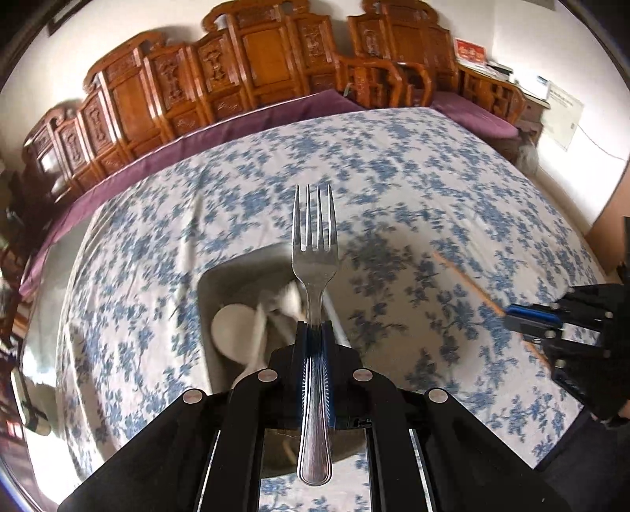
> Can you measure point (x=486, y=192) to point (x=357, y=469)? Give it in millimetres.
459 mm.
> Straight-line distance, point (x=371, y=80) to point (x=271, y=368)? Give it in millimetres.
996 mm.
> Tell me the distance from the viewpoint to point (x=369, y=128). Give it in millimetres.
491 mm.
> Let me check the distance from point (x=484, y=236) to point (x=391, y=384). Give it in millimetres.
327 mm.
